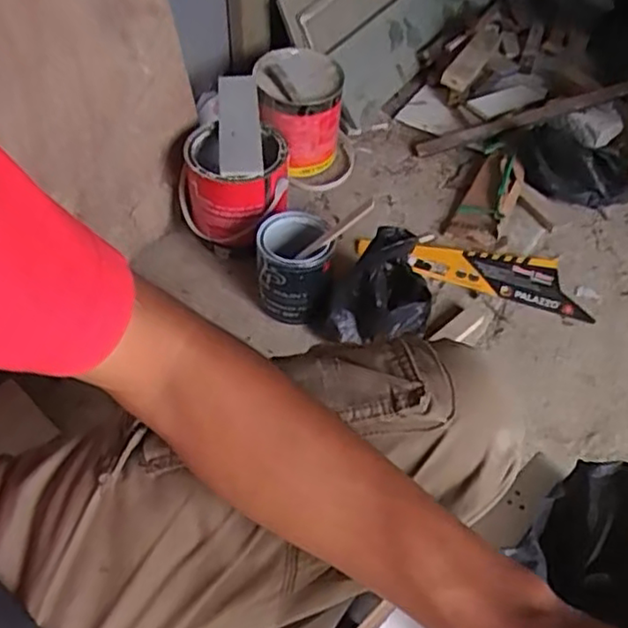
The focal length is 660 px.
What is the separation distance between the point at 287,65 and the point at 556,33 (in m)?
0.756

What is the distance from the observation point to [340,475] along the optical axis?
1.125ft

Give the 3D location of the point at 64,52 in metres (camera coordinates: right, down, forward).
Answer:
(-0.294, -0.308, 0.779)

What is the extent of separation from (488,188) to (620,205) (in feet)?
0.736

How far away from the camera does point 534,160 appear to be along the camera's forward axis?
1138 millimetres

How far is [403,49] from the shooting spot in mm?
1373

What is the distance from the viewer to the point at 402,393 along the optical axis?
0.404 meters

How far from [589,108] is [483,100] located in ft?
0.736

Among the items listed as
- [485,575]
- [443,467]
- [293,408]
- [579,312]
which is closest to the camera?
[485,575]

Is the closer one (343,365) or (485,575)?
(485,575)

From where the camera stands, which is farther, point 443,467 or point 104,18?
point 104,18

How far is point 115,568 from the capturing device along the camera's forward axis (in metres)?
0.411

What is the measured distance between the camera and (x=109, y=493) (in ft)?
1.371

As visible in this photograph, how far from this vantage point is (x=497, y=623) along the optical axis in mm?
311

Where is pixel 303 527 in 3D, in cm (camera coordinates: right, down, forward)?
(-0.5, 11.3, 34.9)

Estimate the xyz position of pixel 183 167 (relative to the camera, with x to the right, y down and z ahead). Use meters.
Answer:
(-0.198, -0.222, 1.001)

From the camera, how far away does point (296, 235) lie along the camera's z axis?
93.4 centimetres

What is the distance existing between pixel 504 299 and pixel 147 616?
0.744 metres

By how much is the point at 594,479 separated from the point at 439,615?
0.252 metres

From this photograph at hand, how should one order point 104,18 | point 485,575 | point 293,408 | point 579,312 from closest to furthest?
point 485,575, point 293,408, point 104,18, point 579,312

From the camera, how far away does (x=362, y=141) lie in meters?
1.233

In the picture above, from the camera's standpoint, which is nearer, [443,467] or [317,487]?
[317,487]

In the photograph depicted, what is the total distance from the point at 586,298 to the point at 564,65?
0.659 meters
